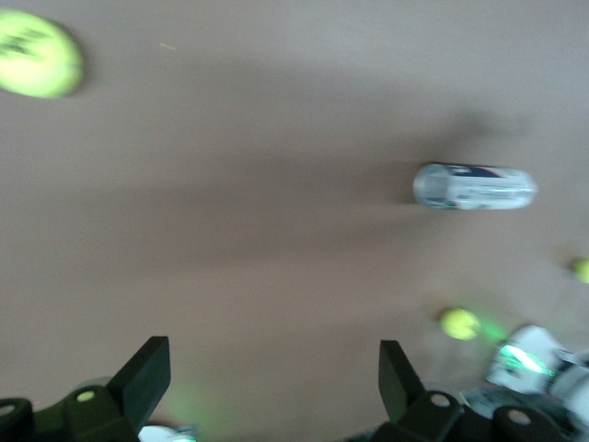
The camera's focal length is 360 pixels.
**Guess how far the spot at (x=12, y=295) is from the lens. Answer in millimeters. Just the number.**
431

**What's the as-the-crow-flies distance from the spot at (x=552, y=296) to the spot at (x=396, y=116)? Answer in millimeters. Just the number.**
863

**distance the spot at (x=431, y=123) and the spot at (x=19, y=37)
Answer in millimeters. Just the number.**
522

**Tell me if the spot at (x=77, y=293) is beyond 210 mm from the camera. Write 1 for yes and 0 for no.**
1

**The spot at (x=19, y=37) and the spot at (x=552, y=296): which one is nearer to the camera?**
spot at (x=19, y=37)

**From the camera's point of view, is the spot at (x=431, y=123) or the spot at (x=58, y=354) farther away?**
spot at (x=431, y=123)

